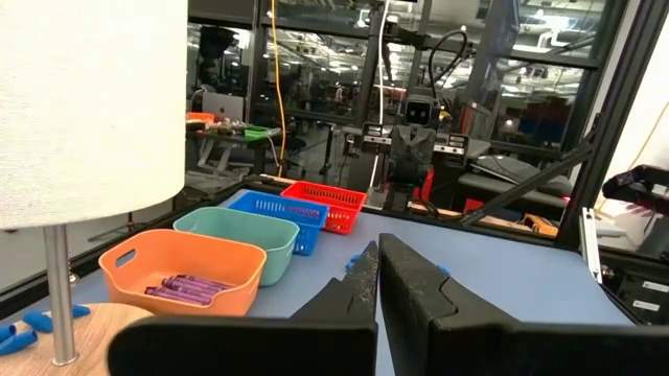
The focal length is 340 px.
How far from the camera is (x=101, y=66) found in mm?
157

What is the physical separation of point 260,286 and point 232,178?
9.218 feet

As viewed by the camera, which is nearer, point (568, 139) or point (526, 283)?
point (526, 283)

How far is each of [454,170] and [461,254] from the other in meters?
0.476

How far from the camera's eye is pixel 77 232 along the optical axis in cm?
210.3

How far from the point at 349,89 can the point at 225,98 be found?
1427 millimetres

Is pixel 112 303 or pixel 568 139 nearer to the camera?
pixel 112 303

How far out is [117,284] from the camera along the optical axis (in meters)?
0.358

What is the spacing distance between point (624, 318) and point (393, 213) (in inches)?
16.53

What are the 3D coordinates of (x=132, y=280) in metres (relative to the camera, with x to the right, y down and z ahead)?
(-0.232, 0.100, 0.379)

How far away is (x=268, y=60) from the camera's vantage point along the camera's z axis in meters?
3.538

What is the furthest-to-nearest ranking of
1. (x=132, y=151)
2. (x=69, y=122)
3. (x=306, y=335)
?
(x=132, y=151)
(x=69, y=122)
(x=306, y=335)

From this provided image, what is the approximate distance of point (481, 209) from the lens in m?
0.720

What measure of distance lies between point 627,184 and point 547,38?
3.167 metres

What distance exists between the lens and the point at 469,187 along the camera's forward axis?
1.025 meters

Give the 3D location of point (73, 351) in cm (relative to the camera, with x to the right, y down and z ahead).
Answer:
(-19.5, 11.8, 24.8)

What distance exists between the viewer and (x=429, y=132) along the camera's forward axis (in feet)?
1.841

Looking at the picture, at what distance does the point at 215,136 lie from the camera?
2.069 metres

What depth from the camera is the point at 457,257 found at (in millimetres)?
607

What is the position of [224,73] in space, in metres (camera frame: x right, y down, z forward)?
(-1.207, -1.258, 3.591)

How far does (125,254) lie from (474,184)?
92.1 centimetres

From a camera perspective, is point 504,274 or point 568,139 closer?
point 504,274

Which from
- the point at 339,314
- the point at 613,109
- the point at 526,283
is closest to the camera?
the point at 339,314
